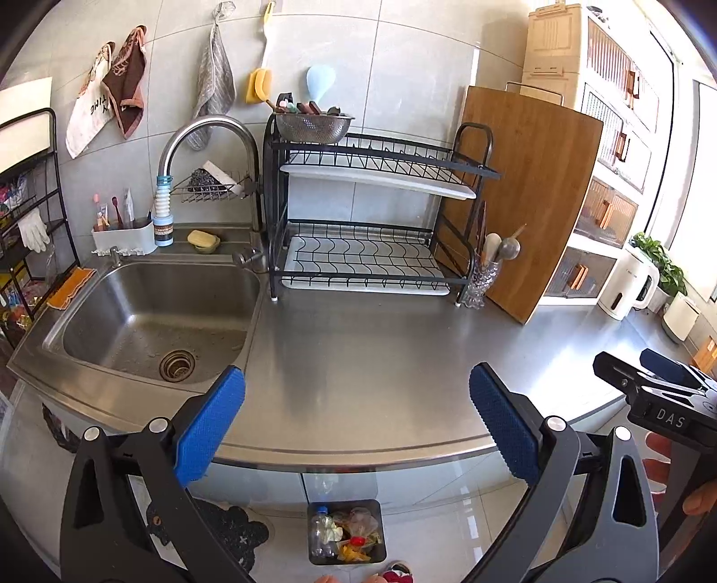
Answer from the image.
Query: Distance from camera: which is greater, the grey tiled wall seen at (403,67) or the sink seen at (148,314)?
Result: the sink
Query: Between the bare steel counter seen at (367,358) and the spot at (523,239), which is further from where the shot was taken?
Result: the spot at (523,239)
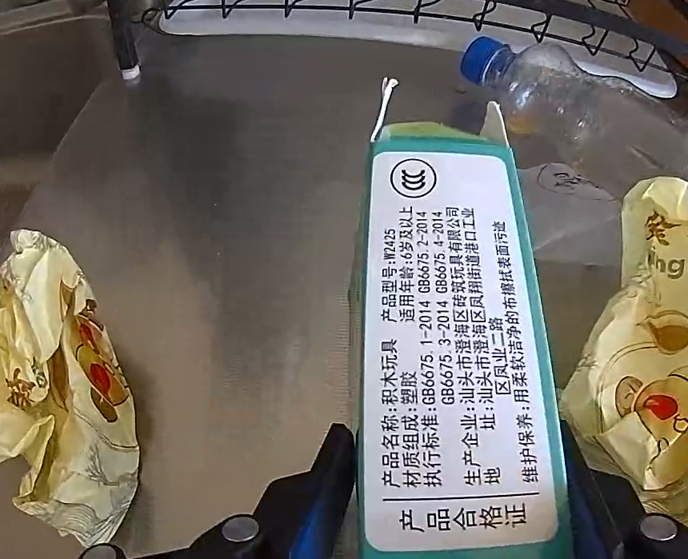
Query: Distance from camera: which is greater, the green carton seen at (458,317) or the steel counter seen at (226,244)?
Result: the steel counter
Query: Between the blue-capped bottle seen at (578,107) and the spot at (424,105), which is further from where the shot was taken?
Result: the spot at (424,105)
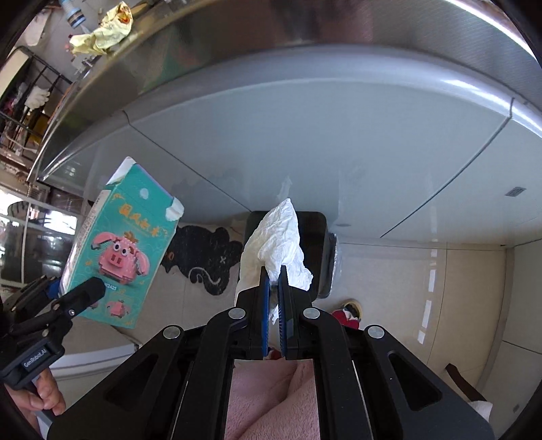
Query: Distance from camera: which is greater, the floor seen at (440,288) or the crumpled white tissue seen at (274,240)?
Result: the floor
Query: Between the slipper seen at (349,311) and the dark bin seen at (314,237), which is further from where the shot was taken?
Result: the slipper
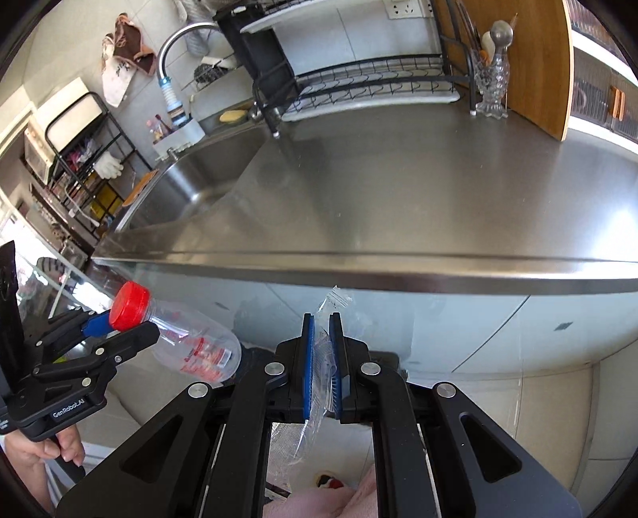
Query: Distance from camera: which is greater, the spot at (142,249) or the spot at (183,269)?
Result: the spot at (142,249)
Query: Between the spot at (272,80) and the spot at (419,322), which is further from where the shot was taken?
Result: the spot at (272,80)
